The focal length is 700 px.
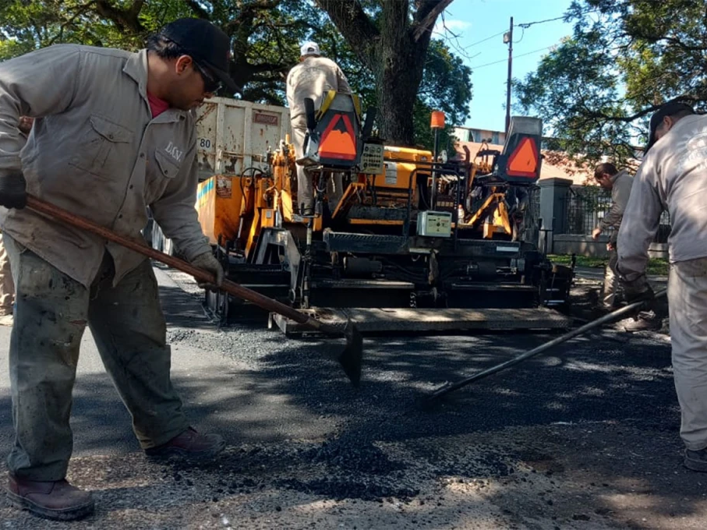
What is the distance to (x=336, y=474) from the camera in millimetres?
3059

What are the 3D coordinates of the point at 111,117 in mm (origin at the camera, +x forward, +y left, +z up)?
(2771, 947, 578)

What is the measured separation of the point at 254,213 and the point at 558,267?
3505 mm

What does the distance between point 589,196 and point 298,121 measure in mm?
13088

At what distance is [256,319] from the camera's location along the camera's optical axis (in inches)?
264

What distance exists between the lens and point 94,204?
2815 millimetres

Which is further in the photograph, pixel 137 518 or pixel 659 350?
pixel 659 350

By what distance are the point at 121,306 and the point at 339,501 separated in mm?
1266

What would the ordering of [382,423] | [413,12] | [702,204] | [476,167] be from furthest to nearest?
[413,12] > [476,167] > [382,423] > [702,204]

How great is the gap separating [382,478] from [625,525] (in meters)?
1.00

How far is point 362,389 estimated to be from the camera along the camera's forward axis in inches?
179

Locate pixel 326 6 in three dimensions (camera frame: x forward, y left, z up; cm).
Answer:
(1090, 42, 403)

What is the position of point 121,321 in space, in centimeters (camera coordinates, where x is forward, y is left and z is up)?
(311, 102, -25)

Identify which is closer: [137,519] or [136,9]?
[137,519]

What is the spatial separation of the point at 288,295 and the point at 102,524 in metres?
4.05

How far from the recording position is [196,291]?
32.7ft

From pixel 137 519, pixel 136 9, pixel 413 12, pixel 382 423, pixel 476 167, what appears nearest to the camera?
pixel 137 519

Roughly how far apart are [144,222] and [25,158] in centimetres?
53

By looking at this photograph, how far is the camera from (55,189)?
274cm

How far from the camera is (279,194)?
699 centimetres

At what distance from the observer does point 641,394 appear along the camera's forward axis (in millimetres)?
4469

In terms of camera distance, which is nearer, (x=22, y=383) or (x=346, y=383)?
(x=22, y=383)

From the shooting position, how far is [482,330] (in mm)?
6785
